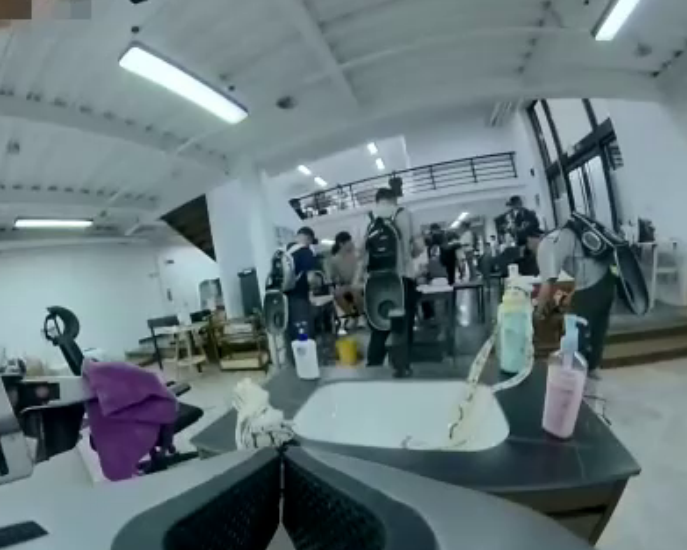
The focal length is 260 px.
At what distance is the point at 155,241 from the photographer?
461.7cm

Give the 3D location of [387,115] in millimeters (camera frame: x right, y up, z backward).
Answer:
(518, 1714, -2779)

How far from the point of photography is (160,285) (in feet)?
14.96

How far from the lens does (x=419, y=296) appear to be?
2.57 m

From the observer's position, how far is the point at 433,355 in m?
2.82

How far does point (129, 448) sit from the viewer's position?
191 mm

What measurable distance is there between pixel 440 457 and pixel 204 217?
16.384 feet

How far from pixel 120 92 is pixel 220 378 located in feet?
10.33

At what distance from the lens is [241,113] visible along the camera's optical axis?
2043 mm

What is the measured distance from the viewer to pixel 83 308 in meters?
3.16

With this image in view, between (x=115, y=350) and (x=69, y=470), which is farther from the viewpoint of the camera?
(x=115, y=350)

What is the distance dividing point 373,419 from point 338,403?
10.8cm

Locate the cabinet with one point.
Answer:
(543,468)

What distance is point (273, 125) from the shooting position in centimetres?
290.0

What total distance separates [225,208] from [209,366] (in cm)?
238.0

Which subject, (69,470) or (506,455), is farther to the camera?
(69,470)

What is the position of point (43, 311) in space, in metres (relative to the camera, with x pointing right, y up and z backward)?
(-4.603, -0.378, -2.495)

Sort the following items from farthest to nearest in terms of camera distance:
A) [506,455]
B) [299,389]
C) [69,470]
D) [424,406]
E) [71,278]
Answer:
[71,278] → [69,470] → [299,389] → [424,406] → [506,455]

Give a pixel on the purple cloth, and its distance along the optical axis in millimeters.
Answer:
(130,415), 192 millimeters
